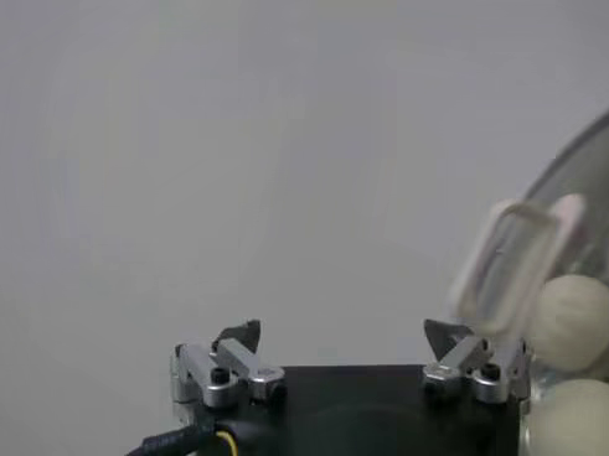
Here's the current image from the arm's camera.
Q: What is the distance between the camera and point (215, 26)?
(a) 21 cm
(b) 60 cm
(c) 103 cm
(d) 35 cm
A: b
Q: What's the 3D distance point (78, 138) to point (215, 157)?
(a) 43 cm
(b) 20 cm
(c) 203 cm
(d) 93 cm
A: b
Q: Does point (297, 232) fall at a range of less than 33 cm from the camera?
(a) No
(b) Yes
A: a
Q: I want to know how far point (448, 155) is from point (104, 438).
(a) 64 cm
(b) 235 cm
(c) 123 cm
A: a
